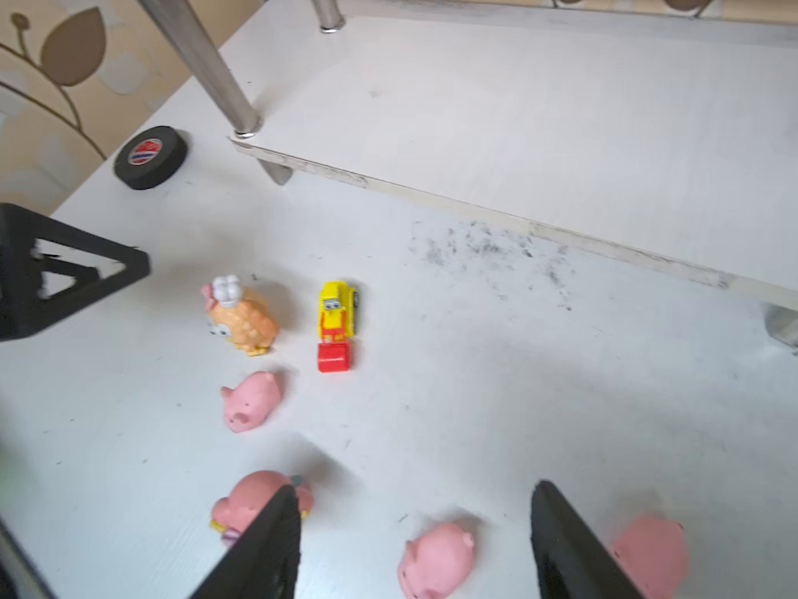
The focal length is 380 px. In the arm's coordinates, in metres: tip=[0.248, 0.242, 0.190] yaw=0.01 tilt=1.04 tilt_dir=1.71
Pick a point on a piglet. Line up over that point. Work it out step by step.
Piglet: pixel (434, 562)
Where the gripper would land: (467, 533)
Offset right in the image ≈ -0.021 m
Offset up in the image ≈ -0.014 m
Image right, in the arm's axes = (cos(yaw), sin(yaw)) = (cos(0.01), sin(0.01)) = (1.000, 0.010)
Image up, in the arm's axes = (-sin(yaw), cos(yaw)) = (-0.010, 1.000)
Move = offset right × image right + offset up × image up = -0.021 × (1.000, 0.010) + (-0.014) × (-0.010, 1.000) = (-0.021, -0.014) m
Target = tip + move = (0.248, 0.242) + (-0.021, -0.014) = (0.227, 0.228) m
Distance to move = √((-0.021)² + (-0.014)²) = 0.025 m
Lined up to begin with (within 0.02 m)? 0.025 ≥ 0.02, so no
